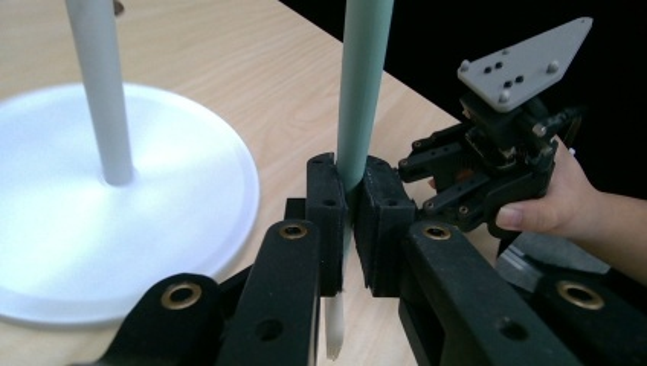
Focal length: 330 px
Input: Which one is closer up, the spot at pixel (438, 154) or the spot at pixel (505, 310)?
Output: The spot at pixel (505, 310).
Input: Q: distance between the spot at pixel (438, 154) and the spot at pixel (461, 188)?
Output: 3.3 cm.
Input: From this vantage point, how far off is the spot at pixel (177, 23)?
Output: 40.1 cm.
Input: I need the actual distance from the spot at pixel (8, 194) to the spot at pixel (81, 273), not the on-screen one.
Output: 7.4 cm.
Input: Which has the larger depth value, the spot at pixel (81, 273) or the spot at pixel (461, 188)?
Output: The spot at pixel (461, 188).
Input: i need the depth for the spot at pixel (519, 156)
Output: 22.2 cm.
